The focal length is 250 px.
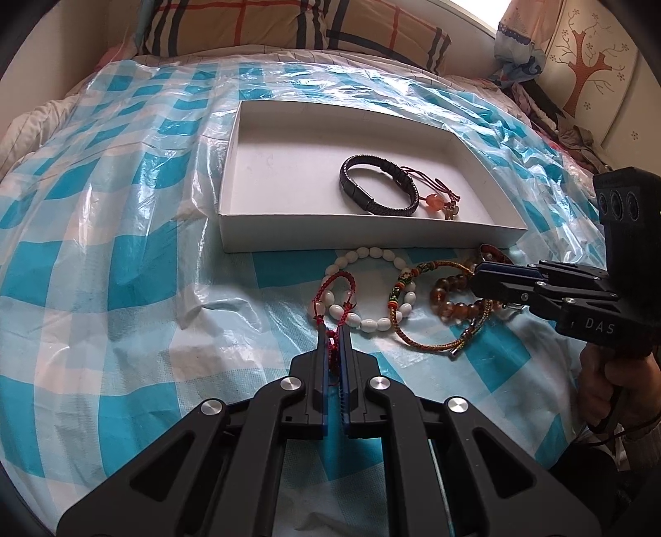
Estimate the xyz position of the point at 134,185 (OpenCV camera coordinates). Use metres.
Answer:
(-0.170, -0.075, 0.167)

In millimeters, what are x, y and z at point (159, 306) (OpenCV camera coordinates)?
(-101, 22, 128)

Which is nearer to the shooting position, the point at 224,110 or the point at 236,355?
the point at 236,355

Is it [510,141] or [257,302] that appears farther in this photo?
[510,141]

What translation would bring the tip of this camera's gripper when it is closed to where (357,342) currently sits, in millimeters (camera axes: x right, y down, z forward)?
(17, 7, 12)

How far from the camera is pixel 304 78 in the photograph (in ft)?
1.53

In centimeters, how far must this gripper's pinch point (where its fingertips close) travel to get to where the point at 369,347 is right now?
2.8

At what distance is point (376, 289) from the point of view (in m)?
0.17

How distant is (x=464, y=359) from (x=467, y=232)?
10.7 centimetres

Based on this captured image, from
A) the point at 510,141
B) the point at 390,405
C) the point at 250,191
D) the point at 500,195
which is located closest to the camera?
the point at 390,405

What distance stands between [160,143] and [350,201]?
0.730ft

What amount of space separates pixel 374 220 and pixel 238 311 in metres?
0.10

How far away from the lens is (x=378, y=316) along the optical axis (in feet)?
0.52

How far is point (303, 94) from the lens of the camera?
36.9 cm

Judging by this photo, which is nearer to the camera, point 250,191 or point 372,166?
point 250,191

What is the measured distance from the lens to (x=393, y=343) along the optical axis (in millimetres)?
146

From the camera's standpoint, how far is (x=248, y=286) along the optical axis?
15.0cm

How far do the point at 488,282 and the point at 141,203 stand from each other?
0.27 metres

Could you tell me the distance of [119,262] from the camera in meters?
0.13

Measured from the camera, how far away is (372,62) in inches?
24.67

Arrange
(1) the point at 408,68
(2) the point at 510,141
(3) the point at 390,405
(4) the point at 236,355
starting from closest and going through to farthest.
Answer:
1. (3) the point at 390,405
2. (4) the point at 236,355
3. (2) the point at 510,141
4. (1) the point at 408,68

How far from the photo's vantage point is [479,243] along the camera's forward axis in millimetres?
210

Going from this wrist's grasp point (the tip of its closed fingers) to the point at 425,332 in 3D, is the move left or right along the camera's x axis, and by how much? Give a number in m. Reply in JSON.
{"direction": "right", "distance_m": 0.063}

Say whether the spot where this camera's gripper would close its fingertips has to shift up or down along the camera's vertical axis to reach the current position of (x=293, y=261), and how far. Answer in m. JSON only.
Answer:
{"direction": "up", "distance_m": 0.041}

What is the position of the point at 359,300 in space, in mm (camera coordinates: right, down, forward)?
(19, 19, 162)

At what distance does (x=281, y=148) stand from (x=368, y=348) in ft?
0.69

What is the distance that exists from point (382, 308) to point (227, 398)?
0.355 feet
